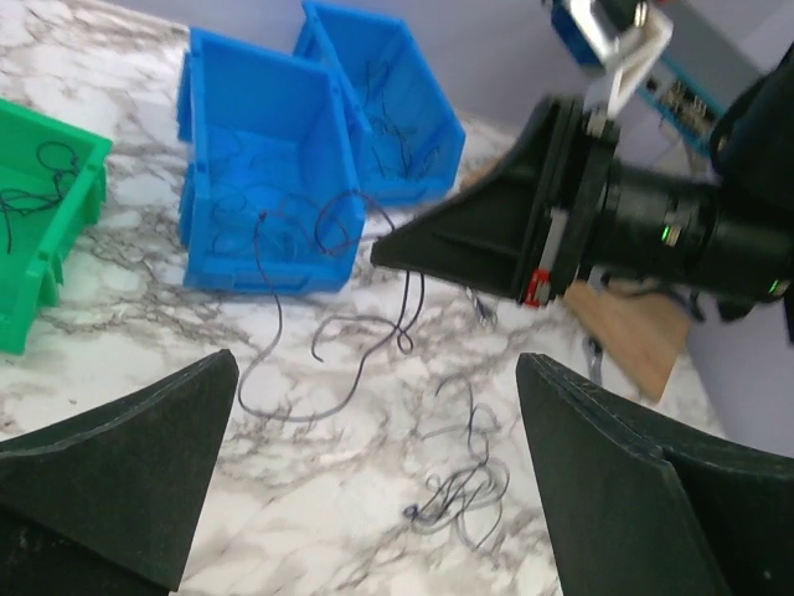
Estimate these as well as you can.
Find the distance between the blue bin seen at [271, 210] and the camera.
It's 54.1cm away.
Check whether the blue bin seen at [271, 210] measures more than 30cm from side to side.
No.
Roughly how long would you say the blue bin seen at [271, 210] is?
24.6cm end to end.
